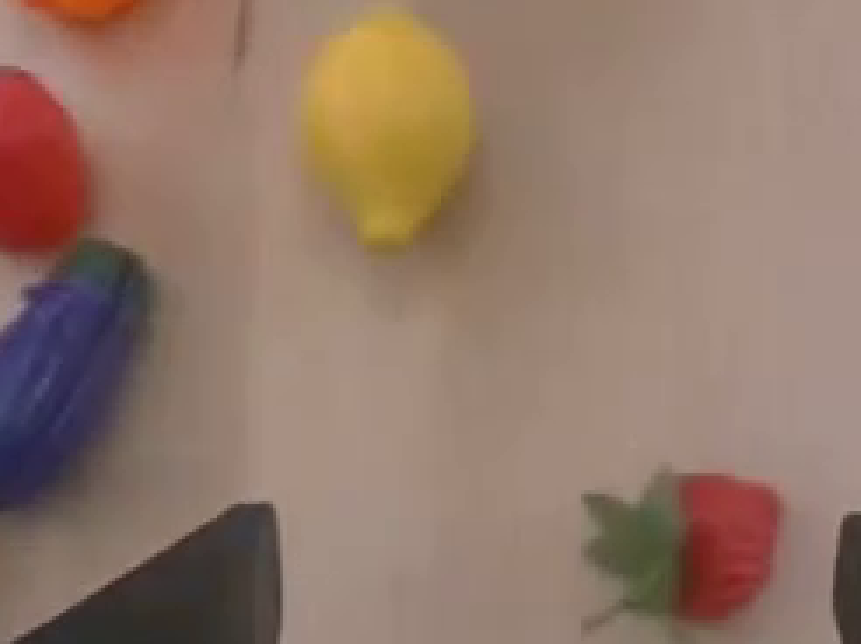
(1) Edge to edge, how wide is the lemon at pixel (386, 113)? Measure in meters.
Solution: 0.041 meters
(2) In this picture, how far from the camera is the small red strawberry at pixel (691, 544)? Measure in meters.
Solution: 0.233 meters
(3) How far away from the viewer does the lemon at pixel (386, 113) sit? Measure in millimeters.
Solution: 260 millimeters
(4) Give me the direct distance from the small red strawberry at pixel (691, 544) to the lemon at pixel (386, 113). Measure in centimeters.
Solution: 11.7 centimeters
